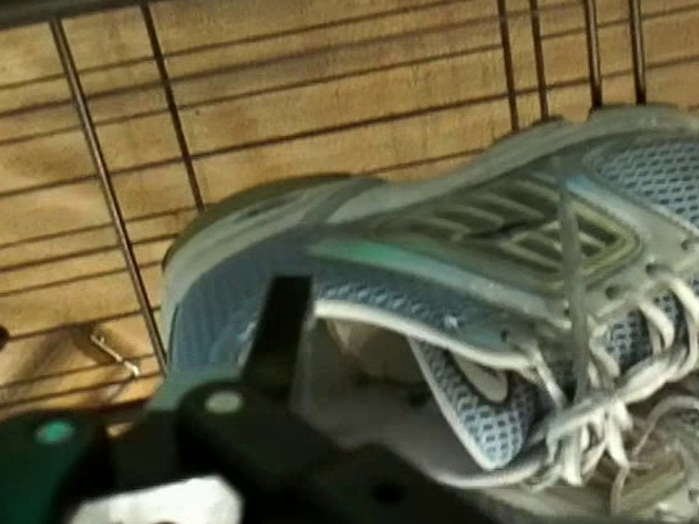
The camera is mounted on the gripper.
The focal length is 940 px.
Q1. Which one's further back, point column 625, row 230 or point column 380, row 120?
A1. Point column 380, row 120.

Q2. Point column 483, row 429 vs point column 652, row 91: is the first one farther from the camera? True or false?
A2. False.

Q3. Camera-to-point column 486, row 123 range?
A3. 26.7 inches.

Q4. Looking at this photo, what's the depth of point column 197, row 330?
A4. 12.2 inches.

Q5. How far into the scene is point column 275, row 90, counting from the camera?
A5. 25.9 inches.

